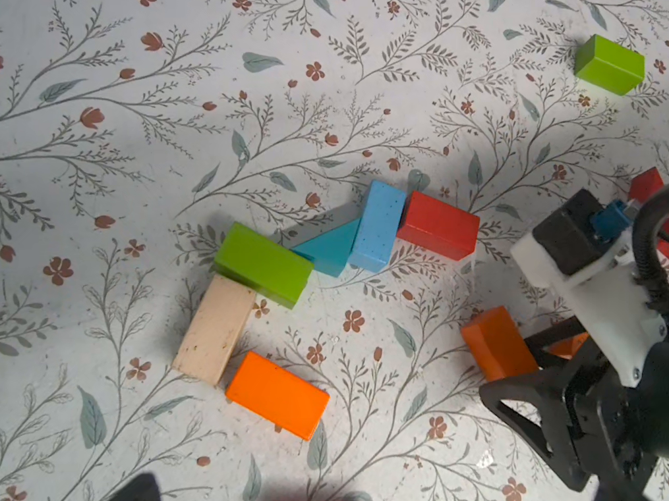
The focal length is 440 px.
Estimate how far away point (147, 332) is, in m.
0.288
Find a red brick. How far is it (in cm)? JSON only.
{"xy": [437, 226], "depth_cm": 33.5}
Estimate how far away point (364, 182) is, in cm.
36.1
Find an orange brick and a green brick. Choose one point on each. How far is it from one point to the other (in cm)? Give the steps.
Orange brick: pixel (276, 393), depth ~ 27.3 cm
Green brick: pixel (264, 264), depth ~ 29.1 cm
Offset across the image ~ 7.5 cm
Depth offset = 29.1 - 27.3 = 1.8 cm
Distance = sqrt(offset across the image**2 + depth offset**2) = sqrt(7.5**2 + 1.8**2) = 7.7 cm
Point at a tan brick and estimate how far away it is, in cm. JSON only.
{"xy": [213, 339], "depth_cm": 27.2}
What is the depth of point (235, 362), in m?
0.298
